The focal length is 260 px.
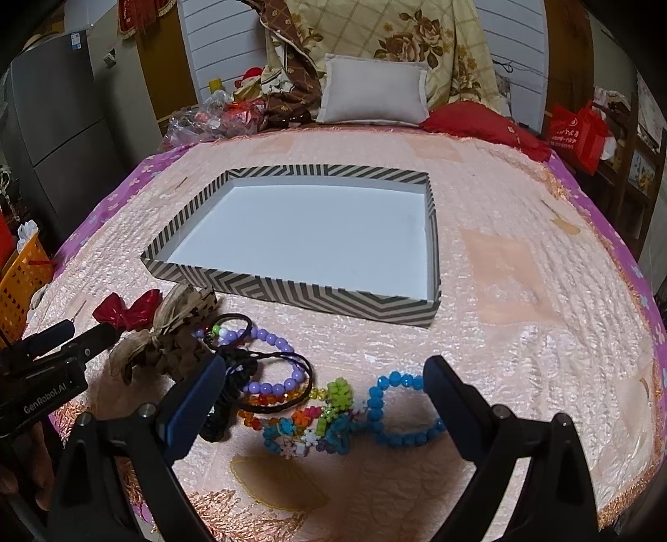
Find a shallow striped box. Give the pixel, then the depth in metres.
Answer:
(317, 294), 0.201 metres

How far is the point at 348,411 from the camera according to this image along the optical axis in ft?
0.513

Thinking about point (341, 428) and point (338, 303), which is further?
point (338, 303)

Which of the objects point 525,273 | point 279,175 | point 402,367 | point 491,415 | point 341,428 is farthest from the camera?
point 279,175

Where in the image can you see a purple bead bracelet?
[273,367]

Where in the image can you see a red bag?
(577, 133)

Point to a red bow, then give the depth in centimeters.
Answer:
(125, 313), 22.7 centimeters

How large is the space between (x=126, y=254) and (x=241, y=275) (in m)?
0.291

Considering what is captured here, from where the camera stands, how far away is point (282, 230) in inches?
12.04

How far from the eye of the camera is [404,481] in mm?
124

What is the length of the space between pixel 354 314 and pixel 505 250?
209mm

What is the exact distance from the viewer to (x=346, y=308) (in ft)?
0.676

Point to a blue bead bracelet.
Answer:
[402,410]

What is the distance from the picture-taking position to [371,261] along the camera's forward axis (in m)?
0.255

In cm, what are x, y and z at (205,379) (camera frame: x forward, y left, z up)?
(8.8, 4.6, -3.7)

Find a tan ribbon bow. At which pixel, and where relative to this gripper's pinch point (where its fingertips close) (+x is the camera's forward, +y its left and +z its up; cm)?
(166,332), offset (5.8, 13.4, -0.4)

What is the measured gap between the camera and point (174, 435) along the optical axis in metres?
0.059

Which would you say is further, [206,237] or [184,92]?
[184,92]

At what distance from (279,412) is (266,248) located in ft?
0.600

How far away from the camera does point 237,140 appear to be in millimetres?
648

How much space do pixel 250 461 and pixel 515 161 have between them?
67.4cm

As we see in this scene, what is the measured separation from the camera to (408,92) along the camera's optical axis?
703mm

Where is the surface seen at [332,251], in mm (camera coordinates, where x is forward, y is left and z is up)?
(271, -11, 36)
